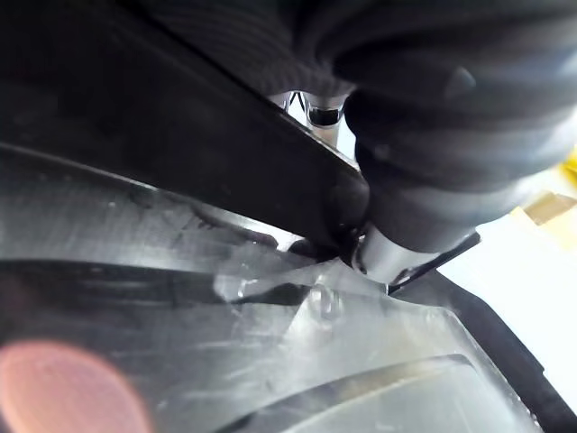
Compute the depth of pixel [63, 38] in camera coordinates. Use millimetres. approx. 82 mm
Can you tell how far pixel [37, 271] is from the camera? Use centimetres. approx. 13.3 cm
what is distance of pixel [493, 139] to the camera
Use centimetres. approx. 4.8 cm
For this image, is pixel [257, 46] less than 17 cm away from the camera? yes
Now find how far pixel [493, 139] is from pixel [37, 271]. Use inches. approx. 7.1 in
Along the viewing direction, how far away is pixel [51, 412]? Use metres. approx. 0.097 m
